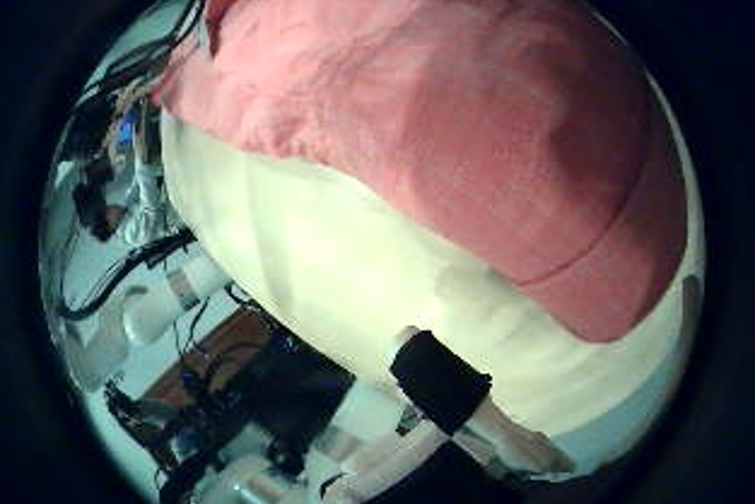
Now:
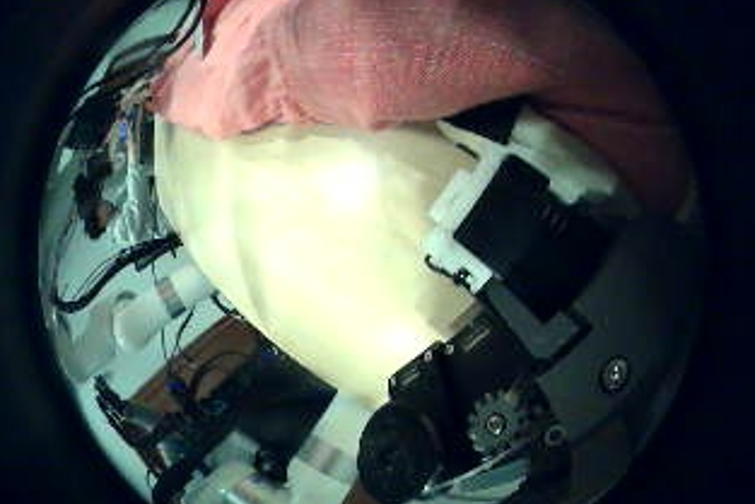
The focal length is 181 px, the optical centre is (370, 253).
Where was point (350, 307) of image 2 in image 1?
[375, 284]
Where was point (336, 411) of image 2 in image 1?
[355, 397]
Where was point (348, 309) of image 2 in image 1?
[373, 287]
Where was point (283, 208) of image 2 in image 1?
[306, 186]
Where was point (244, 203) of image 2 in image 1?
[264, 185]
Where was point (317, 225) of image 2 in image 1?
[342, 200]
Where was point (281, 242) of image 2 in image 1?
[303, 221]
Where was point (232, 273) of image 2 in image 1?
[250, 265]
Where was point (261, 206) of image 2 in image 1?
[282, 186]
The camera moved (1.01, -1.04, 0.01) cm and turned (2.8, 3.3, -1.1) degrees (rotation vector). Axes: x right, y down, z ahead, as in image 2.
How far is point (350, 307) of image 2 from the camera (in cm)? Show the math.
In image 1: (375, 284)
Lens distortion: small
Corrected for the turn = (375, 284) rotated by (-2.8, -3.3, 1.1) degrees = (364, 293)
Parallax in x = 364 - 350 = 14 px
Pixels from centre = 364 - 370 = -6 px
Depth = (focal length × move right - pixels from centre × move ahead) / parallax = (181 × 1.01 - (-6) × 0.01) / 14 = (182.81 - (-0.06)) / 14 = 182.87 / 14 = 13.1 cm
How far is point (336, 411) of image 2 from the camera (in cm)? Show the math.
In image 1: (355, 397)
Lens distortion: too large to triangulate
Estimated depth ≈ 21.7 cm
